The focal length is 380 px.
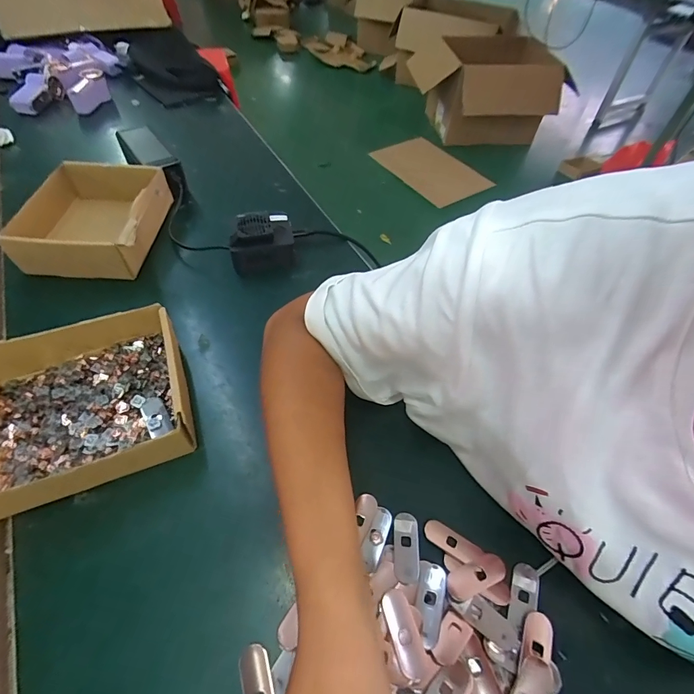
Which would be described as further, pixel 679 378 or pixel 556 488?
pixel 556 488

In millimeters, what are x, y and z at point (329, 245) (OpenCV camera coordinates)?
(-24, -135, 509)

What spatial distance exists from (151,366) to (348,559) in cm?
26.2

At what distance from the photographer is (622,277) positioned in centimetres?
17.4

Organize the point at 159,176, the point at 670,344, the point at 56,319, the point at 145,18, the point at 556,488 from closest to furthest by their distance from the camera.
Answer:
the point at 670,344 < the point at 556,488 < the point at 56,319 < the point at 159,176 < the point at 145,18

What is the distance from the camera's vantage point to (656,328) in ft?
0.581

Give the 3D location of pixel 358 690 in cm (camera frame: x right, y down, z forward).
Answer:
(0.5, 14.5, 16.2)

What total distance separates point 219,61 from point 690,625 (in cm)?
210.8

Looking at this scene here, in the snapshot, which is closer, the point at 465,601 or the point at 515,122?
the point at 465,601

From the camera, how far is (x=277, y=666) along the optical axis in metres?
0.247

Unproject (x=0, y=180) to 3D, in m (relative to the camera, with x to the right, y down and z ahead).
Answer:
(-0.502, -0.241, 0.556)

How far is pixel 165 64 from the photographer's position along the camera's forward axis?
2.644 feet

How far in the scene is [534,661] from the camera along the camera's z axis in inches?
9.87

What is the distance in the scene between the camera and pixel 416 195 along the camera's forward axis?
2.006 metres

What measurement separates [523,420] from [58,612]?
34.1 cm

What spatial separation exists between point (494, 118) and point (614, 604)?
265.8 centimetres

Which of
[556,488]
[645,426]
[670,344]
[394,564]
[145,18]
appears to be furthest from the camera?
[145,18]

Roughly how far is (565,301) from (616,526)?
152 millimetres

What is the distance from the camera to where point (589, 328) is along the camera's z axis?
190 millimetres

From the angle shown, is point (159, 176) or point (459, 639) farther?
point (159, 176)

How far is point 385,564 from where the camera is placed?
0.286 metres

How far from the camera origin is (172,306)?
438 mm

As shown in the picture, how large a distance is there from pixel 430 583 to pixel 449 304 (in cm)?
20.0
